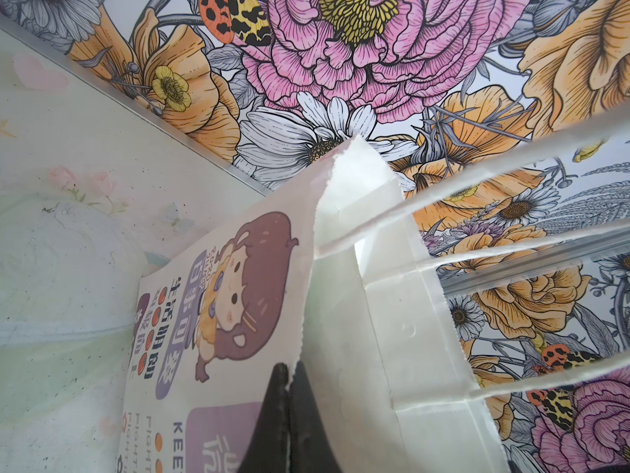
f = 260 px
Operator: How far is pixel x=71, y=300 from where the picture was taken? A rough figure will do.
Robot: about 9 inches
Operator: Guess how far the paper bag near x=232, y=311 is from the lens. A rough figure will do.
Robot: about 5 inches
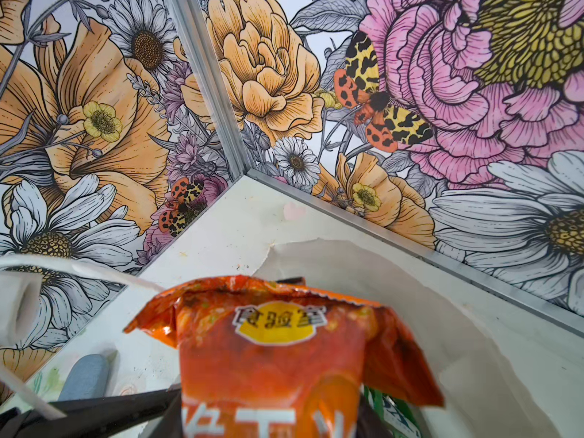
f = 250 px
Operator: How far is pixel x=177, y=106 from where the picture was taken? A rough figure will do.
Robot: about 20 inches
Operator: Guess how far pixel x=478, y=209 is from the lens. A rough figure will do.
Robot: about 15 inches
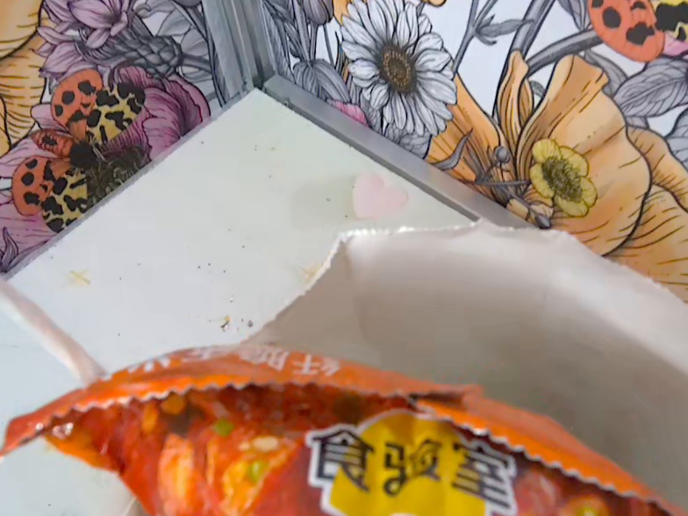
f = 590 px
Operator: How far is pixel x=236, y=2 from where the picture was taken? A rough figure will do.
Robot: about 24 inches
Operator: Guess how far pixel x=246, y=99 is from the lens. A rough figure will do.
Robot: about 24 inches
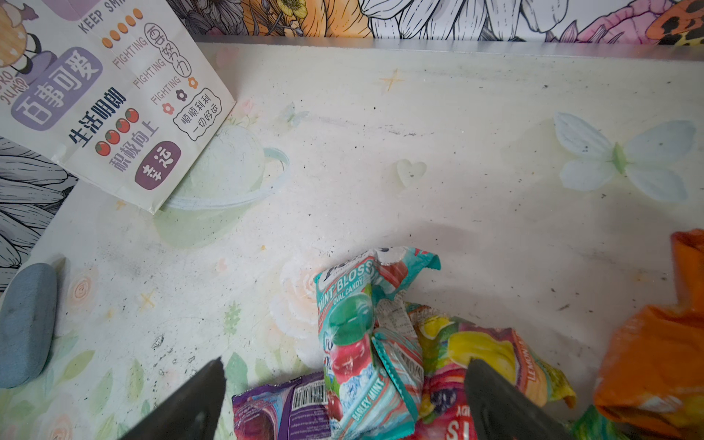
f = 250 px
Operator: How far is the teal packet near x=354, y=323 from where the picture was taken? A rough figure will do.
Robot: about 7 inches
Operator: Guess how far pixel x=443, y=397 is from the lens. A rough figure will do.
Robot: about 6 inches
